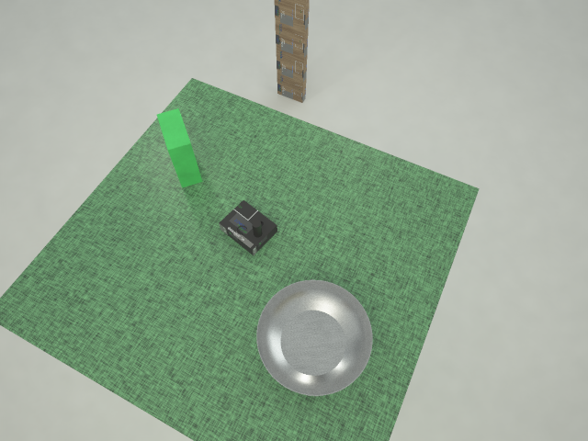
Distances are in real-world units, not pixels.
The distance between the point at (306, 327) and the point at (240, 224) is 269 millimeters.
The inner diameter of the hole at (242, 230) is 24 millimeters.
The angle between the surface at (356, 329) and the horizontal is 39°.
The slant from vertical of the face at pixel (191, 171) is 0°.
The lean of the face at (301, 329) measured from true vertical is 90°.
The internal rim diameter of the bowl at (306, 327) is 218 millimeters.
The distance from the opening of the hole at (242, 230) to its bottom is 7 millimeters.
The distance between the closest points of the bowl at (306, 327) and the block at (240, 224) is 122 millimeters.
